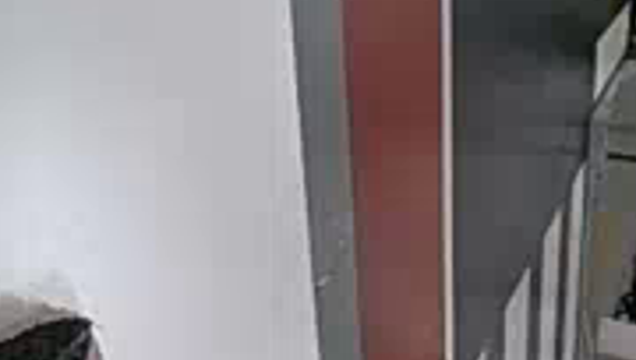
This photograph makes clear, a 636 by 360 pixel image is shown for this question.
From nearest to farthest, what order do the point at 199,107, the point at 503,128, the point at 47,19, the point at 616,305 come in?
the point at 47,19 < the point at 199,107 < the point at 503,128 < the point at 616,305

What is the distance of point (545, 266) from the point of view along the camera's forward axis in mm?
5609

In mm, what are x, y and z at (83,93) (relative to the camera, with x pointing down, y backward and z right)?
(-42, -375, -111)

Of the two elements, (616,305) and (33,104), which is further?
(616,305)

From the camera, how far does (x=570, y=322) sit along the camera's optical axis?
6.798 metres

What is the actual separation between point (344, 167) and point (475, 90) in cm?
137.7

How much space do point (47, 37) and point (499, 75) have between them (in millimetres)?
3765

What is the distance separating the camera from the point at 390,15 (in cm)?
258.5

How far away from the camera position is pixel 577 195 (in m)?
6.449

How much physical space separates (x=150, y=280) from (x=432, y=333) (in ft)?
10.355

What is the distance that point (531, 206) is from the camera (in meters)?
5.013

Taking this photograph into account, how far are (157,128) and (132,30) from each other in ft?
0.188

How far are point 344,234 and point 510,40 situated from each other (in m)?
2.018

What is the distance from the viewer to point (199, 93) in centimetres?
45.0

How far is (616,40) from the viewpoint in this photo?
7.555 meters

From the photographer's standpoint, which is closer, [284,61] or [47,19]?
[47,19]

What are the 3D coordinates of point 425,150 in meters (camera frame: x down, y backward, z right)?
(-0.123, -3.064, 0.439)

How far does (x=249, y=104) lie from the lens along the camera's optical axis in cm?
49.2

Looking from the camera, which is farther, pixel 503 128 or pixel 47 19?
pixel 503 128

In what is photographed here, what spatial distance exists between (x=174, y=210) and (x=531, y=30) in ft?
14.091

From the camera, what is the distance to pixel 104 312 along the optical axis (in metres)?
0.414

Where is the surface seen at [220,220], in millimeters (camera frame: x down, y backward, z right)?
(24, -486, -59)

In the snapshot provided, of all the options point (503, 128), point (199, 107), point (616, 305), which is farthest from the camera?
point (616, 305)
